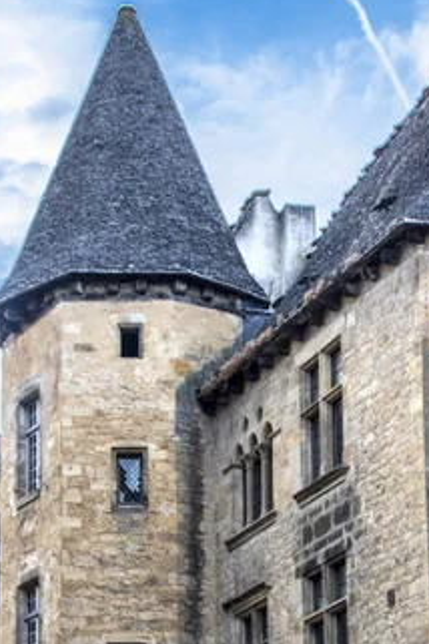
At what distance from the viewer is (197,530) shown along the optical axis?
28498 mm

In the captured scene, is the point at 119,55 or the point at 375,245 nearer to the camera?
the point at 375,245

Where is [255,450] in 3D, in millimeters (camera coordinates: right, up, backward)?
(539, -1681, -27593)

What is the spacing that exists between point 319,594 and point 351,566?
1.30 metres

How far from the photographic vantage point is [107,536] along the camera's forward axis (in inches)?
1103

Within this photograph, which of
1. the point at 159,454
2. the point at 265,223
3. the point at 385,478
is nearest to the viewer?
the point at 385,478

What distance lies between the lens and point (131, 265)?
1149 inches

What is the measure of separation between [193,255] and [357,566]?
284 inches

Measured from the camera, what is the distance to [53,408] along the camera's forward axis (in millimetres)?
28791

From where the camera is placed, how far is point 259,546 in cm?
2707

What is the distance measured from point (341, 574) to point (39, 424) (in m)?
6.34

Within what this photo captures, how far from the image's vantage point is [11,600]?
29.0 metres

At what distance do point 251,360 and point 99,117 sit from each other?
6.01 meters

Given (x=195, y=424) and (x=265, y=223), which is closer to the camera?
(x=195, y=424)

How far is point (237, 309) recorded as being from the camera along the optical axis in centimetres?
2988

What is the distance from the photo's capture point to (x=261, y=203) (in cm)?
3468

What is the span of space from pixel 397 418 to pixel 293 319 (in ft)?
10.1

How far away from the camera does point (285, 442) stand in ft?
87.2

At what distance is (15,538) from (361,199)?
22.0 ft

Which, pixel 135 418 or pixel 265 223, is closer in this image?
pixel 135 418

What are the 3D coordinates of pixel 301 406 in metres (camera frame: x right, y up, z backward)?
(1.09, -1.05, -26.24)

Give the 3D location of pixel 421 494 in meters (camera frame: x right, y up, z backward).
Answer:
(2.20, -1.83, -22.31)

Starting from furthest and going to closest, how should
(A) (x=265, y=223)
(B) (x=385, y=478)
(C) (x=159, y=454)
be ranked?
1. (A) (x=265, y=223)
2. (C) (x=159, y=454)
3. (B) (x=385, y=478)
